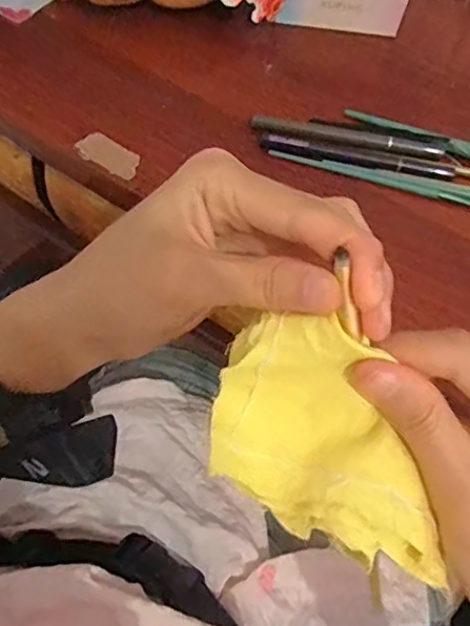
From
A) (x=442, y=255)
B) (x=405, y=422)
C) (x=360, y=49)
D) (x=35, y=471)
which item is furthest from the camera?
(x=360, y=49)

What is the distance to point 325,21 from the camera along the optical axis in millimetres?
444

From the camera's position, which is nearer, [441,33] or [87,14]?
[87,14]

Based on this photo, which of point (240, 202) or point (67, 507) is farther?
point (67, 507)

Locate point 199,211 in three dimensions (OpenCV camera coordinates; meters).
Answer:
(-0.013, -0.036, 0.206)

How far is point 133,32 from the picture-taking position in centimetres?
44.5

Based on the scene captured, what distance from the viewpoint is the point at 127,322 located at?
8.14 inches

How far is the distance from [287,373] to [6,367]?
13.2 centimetres

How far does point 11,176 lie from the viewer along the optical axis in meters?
0.504

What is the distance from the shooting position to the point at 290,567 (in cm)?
42.4

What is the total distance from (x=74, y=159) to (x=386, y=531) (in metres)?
0.296

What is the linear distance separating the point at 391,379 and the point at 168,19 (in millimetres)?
370

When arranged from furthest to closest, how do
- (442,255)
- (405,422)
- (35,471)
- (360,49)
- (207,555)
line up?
(360,49) > (207,555) > (442,255) > (35,471) > (405,422)

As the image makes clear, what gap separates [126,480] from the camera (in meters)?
0.419

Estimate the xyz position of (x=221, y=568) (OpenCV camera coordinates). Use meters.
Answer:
(-0.009, 0.167, 0.399)

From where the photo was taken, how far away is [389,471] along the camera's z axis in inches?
7.66

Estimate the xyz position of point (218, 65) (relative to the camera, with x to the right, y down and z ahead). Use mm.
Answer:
(-13, -193, 454)

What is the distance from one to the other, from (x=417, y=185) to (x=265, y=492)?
25.5 centimetres

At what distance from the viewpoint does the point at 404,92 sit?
18.96 inches

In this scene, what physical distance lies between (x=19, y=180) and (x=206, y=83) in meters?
0.181

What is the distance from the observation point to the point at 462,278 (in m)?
0.354

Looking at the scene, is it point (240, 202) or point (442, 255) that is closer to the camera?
point (240, 202)

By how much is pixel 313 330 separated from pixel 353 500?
0.053 m
